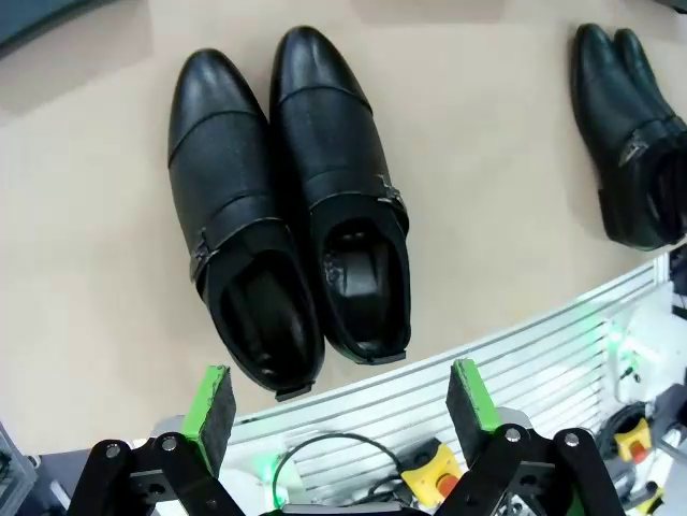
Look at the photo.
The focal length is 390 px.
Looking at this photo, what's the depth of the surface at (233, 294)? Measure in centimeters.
roughly 24.7 cm

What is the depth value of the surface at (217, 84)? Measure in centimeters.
roughly 25.9 cm

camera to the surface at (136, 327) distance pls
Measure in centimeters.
roughly 31.1 cm

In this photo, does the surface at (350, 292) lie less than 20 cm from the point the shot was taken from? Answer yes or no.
no

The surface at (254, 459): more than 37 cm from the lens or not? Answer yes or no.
yes

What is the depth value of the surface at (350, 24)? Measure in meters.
roughly 0.311 m

